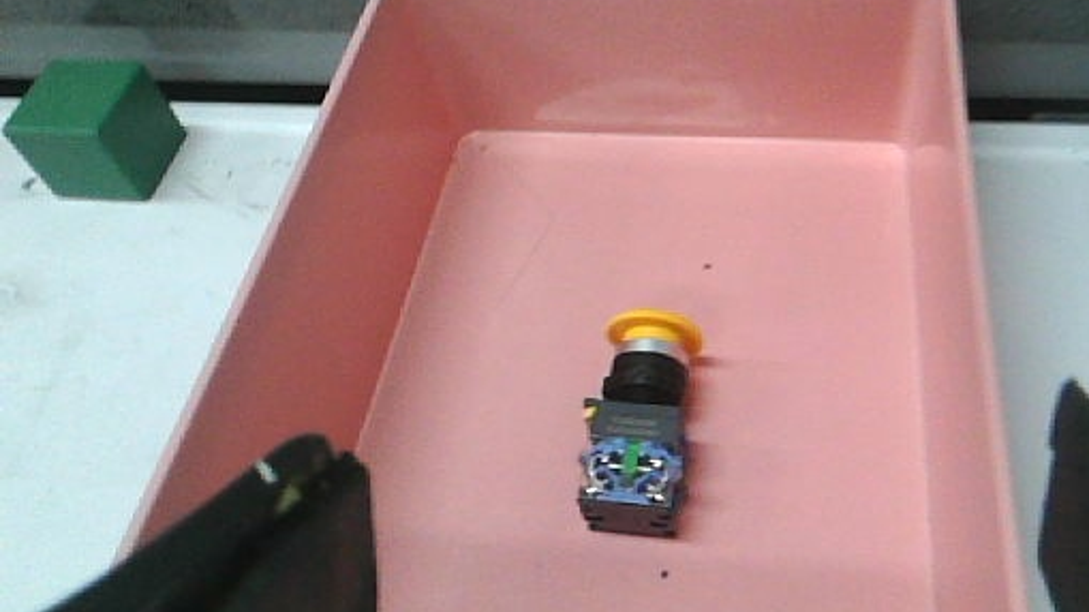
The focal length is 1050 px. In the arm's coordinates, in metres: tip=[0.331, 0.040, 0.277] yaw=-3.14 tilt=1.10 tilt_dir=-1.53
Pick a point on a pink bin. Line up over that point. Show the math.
Pink bin: pixel (559, 144)
Where the gripper would land: below the image
Error right in the image ≈ -0.083 m
Error up in the image ≈ 0.318 m
Image right, in the arm's axes = (cos(yaw), sin(yaw)) = (cos(-3.14), sin(-3.14)) = (-1.000, -0.002)
Image up, in the arm's axes = (-sin(yaw), cos(yaw)) = (0.002, -1.000)
Move = error right × image right + error up × image up = -0.083 × (-1.000, -0.002) + 0.318 × (0.002, -1.000) = (0.084, -0.318) m
Goal = tip + move = (0.331, 0.040) + (0.084, -0.318) = (0.415, -0.278) m
Distance to move = √(0.084² + (-0.318)²) = 0.329 m
Lined up before the move (within 0.02 m)? 0.329 ≥ 0.02, so no
